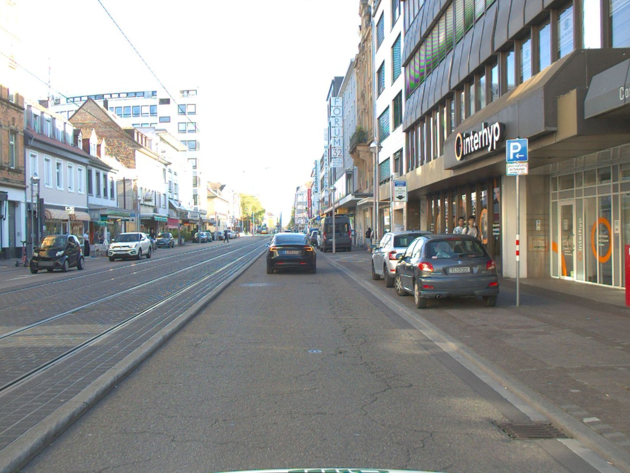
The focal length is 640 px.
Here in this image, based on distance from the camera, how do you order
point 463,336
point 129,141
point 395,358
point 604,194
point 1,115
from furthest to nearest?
point 129,141 → point 1,115 → point 604,194 → point 463,336 → point 395,358

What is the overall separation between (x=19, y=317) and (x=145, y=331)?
332 cm

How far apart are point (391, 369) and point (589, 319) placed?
486 cm

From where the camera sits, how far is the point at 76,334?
9351 millimetres

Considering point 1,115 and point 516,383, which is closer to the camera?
point 516,383

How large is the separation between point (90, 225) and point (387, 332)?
4688cm

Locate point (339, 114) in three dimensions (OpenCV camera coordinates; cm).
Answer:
(273, -1305, 7167)

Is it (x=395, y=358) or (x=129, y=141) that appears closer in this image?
(x=395, y=358)

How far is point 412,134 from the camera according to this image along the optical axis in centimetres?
3372

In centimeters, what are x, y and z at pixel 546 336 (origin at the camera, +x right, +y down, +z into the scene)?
(330, 136, 913)

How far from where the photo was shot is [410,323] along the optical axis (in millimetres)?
10987

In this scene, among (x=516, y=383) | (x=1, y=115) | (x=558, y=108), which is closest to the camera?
(x=516, y=383)

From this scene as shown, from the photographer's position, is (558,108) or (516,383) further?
(558,108)

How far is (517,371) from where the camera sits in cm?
707

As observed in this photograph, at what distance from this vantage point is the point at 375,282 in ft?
62.8

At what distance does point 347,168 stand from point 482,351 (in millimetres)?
61067

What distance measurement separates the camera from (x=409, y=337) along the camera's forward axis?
9560 mm

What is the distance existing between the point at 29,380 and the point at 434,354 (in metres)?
4.83

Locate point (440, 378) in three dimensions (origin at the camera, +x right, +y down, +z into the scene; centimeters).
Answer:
(136, 147, 692)

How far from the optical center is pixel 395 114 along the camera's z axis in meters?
39.5

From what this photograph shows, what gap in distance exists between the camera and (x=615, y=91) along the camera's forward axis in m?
9.77

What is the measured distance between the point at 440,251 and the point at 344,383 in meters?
6.57

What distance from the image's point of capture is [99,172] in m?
55.6
